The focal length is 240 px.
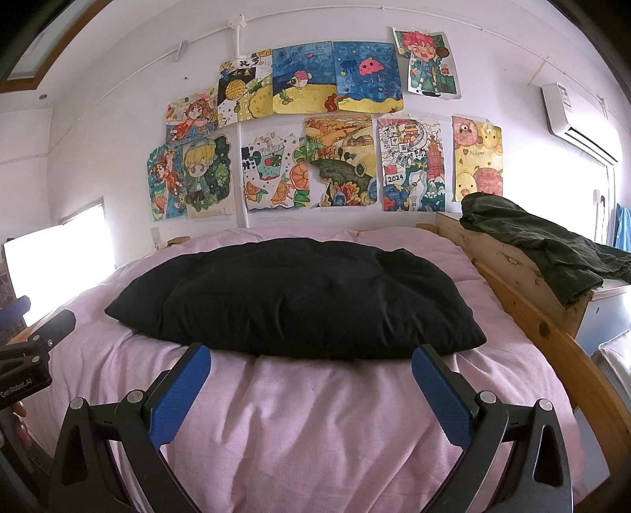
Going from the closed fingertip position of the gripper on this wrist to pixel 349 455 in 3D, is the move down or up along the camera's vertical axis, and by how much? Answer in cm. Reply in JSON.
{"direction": "down", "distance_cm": 11.3}

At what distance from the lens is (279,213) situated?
930 mm

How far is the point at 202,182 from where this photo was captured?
0.924m

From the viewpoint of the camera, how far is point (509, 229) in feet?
1.406

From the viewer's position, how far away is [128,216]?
1038 millimetres

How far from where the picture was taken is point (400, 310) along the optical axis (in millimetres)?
242

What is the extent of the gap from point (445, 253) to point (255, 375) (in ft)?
1.637

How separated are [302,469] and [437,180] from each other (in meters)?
0.965

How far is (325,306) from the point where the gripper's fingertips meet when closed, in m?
0.121

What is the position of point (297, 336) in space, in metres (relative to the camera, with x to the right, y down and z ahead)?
(-0.015, 0.065, 0.248)

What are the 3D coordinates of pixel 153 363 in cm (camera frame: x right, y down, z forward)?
(-19.6, 11.0, 24.0)

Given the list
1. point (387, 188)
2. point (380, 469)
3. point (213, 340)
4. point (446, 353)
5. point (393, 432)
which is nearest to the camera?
point (380, 469)

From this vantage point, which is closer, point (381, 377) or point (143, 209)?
point (381, 377)

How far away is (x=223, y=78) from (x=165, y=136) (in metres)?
0.389

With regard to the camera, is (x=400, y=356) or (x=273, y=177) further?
(x=273, y=177)

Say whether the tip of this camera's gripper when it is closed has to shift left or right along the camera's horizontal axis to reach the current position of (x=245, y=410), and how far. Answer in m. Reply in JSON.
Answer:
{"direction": "left", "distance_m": 0.065}

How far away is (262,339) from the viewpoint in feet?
0.847

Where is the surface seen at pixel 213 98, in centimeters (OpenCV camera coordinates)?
(-42.2, -76.0, 77.8)

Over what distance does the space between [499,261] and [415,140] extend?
584 millimetres

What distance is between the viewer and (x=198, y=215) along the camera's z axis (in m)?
0.980

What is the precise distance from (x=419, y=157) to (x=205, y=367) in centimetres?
95.2

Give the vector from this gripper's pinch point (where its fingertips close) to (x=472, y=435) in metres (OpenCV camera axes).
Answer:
(0.049, 0.014, -0.078)

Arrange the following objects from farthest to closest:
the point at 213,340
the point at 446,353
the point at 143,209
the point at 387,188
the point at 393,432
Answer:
the point at 143,209 > the point at 387,188 > the point at 213,340 > the point at 446,353 > the point at 393,432

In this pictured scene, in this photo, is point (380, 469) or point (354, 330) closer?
point (380, 469)

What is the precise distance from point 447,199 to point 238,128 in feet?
2.885

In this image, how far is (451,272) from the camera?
17.79 inches

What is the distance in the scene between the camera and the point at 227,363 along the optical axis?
264mm
